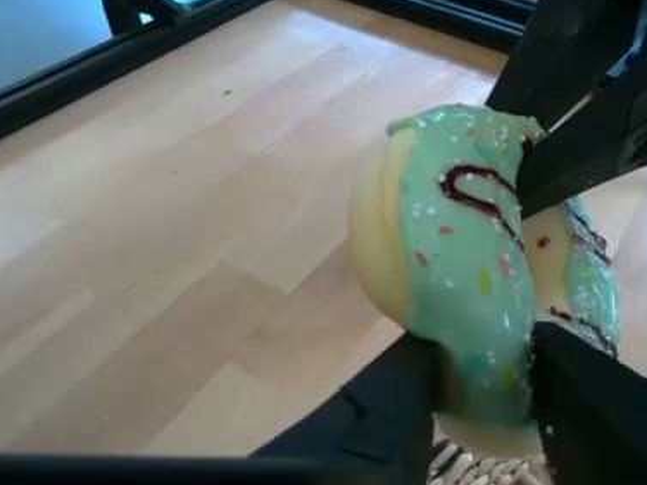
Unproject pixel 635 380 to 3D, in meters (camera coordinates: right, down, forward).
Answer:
(0.043, 0.019, 0.071)

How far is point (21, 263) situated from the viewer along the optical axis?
1.108ft

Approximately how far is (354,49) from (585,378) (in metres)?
0.465

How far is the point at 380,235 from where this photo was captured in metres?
0.103

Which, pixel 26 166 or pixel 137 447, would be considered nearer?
pixel 137 447

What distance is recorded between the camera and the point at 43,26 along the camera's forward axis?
2596mm

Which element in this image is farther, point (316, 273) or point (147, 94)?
point (147, 94)

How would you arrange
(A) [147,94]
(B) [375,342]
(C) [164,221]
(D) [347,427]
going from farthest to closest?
(A) [147,94], (C) [164,221], (B) [375,342], (D) [347,427]

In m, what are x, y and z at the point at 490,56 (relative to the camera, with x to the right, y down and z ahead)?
(0.149, -0.167, 0.483)

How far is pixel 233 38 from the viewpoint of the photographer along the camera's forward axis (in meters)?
0.513

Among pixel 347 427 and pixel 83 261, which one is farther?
pixel 83 261

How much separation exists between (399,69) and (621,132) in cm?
37.6

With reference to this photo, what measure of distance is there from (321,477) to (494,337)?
0.202 feet

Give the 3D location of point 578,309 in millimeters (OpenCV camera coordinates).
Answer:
(59, 15, 120)

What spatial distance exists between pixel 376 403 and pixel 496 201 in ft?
0.170

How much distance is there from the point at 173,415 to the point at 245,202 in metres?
0.144

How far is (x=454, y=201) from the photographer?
101 mm

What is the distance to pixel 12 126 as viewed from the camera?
0.424 metres

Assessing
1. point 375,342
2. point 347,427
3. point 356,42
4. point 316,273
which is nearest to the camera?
point 347,427

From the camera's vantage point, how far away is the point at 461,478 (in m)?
0.228

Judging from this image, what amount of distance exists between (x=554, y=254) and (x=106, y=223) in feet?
0.967

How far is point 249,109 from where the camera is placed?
437mm

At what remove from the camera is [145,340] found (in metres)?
0.297
